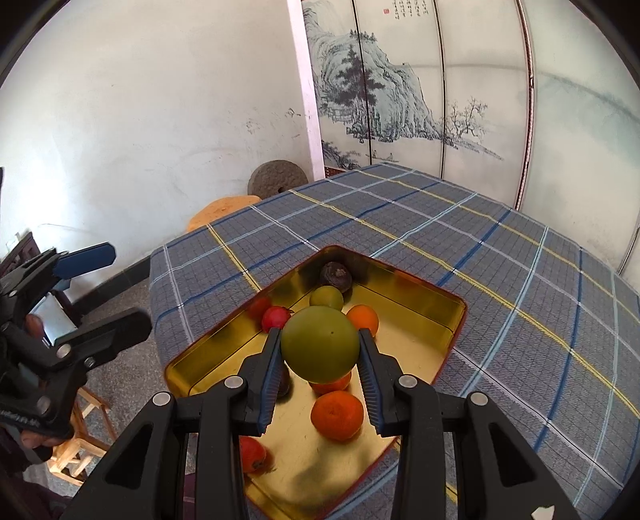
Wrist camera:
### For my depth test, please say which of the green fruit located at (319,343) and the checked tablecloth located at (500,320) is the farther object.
The checked tablecloth

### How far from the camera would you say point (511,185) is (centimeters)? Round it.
65 cm

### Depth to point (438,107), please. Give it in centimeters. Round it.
87 cm

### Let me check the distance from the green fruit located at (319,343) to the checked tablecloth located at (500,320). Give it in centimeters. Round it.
25 cm

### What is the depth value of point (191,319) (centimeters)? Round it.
29 cm

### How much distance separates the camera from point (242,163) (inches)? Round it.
60 in

